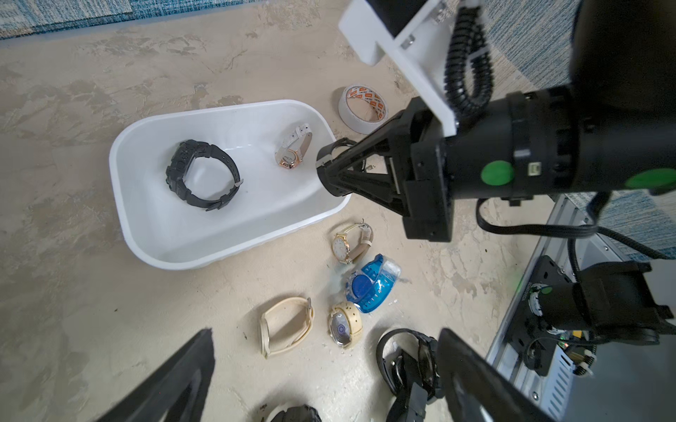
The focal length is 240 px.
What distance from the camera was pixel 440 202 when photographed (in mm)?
139

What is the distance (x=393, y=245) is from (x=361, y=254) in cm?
6.0

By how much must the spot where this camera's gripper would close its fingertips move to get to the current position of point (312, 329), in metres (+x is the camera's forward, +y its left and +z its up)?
(0.183, 0.017, -0.087)

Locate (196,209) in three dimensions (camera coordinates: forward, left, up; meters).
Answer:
(0.288, 0.158, -0.006)

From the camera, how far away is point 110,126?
29.8 centimetres

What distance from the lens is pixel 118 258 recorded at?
0.25 m

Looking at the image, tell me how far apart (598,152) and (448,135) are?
0.212 ft

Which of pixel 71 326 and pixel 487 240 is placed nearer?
pixel 71 326

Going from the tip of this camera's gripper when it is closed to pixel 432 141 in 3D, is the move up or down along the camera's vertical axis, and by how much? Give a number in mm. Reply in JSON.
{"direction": "up", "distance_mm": 83}

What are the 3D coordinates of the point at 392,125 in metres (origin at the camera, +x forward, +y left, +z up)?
(0.157, -0.044, 0.049)

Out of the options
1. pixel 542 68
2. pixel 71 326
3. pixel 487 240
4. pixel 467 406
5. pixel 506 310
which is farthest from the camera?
pixel 542 68

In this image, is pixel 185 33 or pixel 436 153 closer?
pixel 436 153

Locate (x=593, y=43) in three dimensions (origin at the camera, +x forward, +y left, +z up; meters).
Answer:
(0.096, -0.109, 0.062)

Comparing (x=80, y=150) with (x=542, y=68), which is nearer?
(x=80, y=150)

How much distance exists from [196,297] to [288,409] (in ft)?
0.47

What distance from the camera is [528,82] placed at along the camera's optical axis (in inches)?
19.28

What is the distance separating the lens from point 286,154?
0.34m

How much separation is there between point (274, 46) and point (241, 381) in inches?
19.12

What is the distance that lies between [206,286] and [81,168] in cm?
19.3

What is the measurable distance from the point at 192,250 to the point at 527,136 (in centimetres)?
30.6

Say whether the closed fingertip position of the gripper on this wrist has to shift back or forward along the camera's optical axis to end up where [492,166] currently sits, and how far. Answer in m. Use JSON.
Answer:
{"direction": "forward", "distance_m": 0.035}

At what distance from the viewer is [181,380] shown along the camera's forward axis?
0.240 feet

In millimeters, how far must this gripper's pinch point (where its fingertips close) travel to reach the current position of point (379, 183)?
126

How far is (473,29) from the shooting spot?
0.383ft

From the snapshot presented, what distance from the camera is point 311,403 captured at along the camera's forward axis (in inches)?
9.90

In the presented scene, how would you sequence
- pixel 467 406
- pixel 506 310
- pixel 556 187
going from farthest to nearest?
pixel 506 310 → pixel 556 187 → pixel 467 406

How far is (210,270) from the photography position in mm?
270
